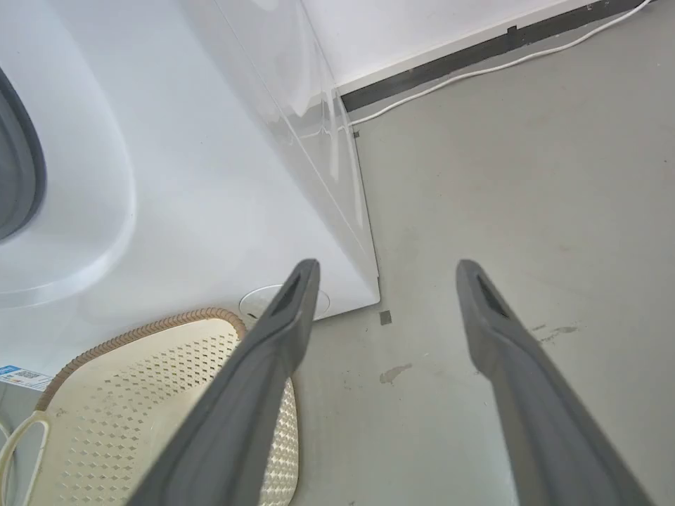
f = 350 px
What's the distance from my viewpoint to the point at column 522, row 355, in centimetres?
7.3 centimetres.
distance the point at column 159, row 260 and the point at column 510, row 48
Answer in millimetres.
778 millimetres.
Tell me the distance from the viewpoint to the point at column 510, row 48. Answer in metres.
0.691 metres.
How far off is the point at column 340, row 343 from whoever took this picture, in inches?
19.7 inches.
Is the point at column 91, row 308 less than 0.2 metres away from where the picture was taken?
No.
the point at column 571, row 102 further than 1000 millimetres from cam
No.
